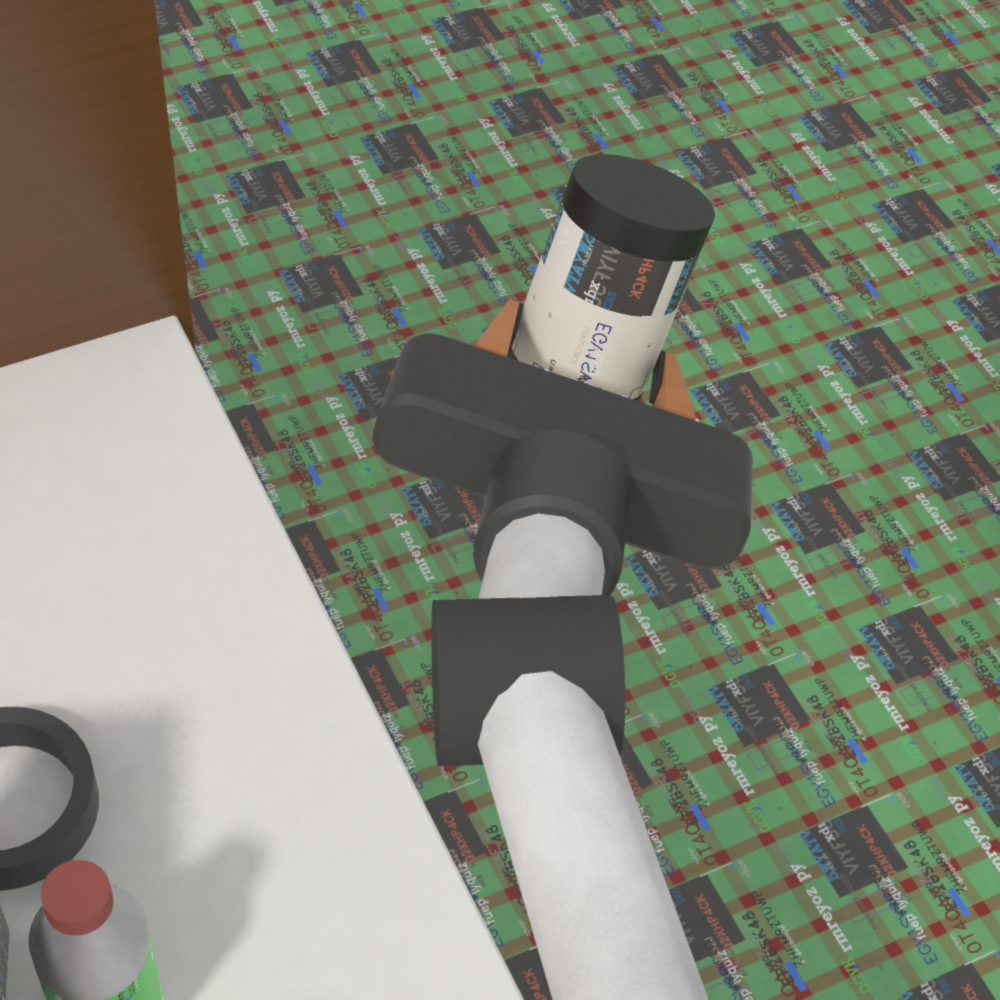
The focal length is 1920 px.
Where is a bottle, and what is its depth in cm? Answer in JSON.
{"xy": [613, 273], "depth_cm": 80.2}
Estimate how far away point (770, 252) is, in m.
2.581
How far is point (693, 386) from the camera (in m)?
2.426
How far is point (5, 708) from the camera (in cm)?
103.2
